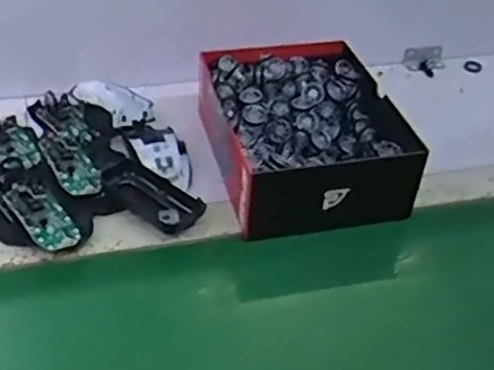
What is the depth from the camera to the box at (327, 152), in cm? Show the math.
Opposite edges: (210, 145), (426, 146)
Physical size parallel to the image plane ≈ 24.2 cm
Apparent size = √((426 − 210)² + (146 − 145)²) = 216 px
Focal length ≈ 660 px
Depth = focal length × physical size / apparent size = 660 × 24.2 / 216 = 73.9 cm
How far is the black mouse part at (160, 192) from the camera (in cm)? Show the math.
Opposite edges: (102, 172), (193, 225)
Physical size parallel to the image plane ≈ 11.0 cm
Apparent size = √((193 − 102)² + (225 − 172)²) = 105 px
Depth = focal length × physical size / apparent size = 660 × 11.0 / 105 = 69.1 cm
